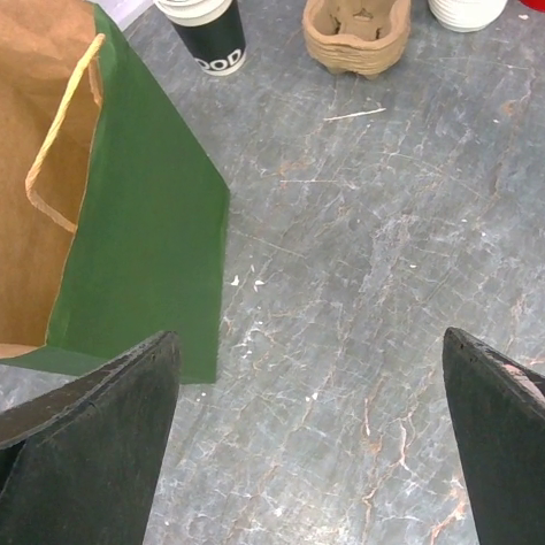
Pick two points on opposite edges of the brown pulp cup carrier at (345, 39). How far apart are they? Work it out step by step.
Actual size ≈ 10.5 cm
Opposite edges: (305, 39), (407, 39)
Size in pixels = 407 - 305 = 102 px
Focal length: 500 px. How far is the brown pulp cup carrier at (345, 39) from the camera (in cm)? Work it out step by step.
Depth = focal length · actual size / size in pixels = 500 · 10.5 / 102 = 51.5 cm
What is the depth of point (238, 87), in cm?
58.8
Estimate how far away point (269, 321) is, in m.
0.51
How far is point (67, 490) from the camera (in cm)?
8.1
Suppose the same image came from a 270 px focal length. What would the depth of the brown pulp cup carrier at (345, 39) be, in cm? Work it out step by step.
Depth = focal length · actual size / size in pixels = 270 · 10.5 / 102 = 27.8 cm
